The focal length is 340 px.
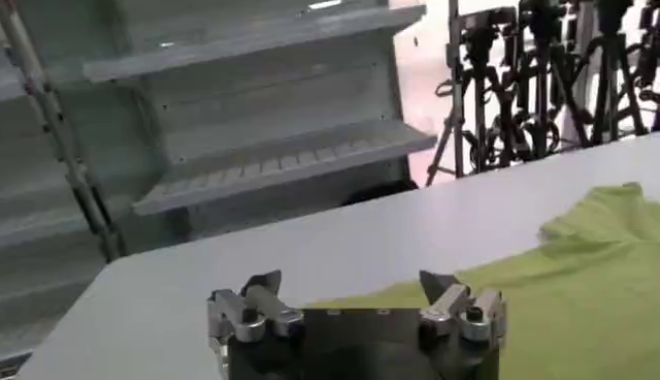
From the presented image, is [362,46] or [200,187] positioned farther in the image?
[362,46]

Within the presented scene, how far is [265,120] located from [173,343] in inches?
41.14

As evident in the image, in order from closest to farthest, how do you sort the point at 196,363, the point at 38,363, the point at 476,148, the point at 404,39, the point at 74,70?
the point at 196,363 < the point at 38,363 < the point at 74,70 < the point at 476,148 < the point at 404,39

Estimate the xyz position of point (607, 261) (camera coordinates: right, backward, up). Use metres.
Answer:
(0.262, -0.319, -0.064)

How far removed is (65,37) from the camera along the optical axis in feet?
2.750

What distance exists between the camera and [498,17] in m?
1.004

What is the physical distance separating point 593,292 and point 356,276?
0.698 ft

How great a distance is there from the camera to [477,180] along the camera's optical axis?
0.540 m

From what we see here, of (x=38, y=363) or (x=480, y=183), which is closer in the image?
(x=38, y=363)

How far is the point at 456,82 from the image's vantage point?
886mm

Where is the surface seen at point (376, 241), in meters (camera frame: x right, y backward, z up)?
(0.057, -0.426, -0.058)

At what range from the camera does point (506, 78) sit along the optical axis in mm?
1047

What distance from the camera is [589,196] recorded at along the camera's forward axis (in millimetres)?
431

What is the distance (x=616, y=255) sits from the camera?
32.4 centimetres

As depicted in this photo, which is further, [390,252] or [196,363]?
[390,252]

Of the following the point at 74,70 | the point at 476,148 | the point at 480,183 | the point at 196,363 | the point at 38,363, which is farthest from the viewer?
the point at 476,148

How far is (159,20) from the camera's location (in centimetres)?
113.8

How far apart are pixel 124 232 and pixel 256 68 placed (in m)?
0.695

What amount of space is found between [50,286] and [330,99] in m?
1.289

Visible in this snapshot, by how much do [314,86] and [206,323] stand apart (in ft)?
3.513

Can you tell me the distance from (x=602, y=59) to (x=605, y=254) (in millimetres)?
1324

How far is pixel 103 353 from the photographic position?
325 mm

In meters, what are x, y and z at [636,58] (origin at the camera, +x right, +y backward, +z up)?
(1.189, -1.318, 0.528)
